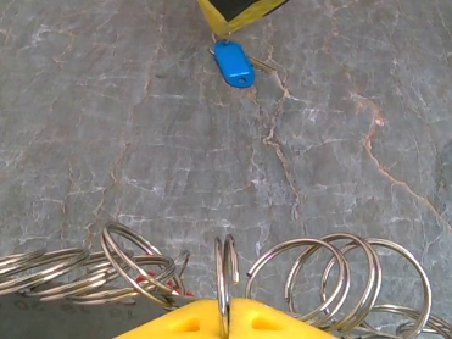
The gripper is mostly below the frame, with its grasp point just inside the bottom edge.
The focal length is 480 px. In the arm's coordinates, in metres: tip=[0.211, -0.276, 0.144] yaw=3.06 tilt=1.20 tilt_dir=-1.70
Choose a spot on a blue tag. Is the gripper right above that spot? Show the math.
Blue tag: at (232, 64)
Spot straight below the gripper: below the image
Gap right in the image ~ 0.020 m
Gap up in the image ~ 0.239 m
Image right, in the arm's axes = (cos(yaw), sin(yaw)) = (cos(3.06), sin(3.06)) = (-0.997, 0.082)
Image up, in the arm's axes = (-sin(yaw), cos(yaw)) = (-0.082, -0.997)
Move = gap right * image right + gap up * image up = 0.020 * (-0.997, 0.082) + 0.239 * (-0.082, -0.997) = (-0.040, -0.237) m
Goal = tip + move = (0.211, -0.276) + (-0.040, -0.237) = (0.171, -0.513) m
Length of the move = sqrt((-0.040)**2 + (-0.237)**2) = 0.240 m
Lined up (within 0.02 m)? 0.240 >= 0.02, so no
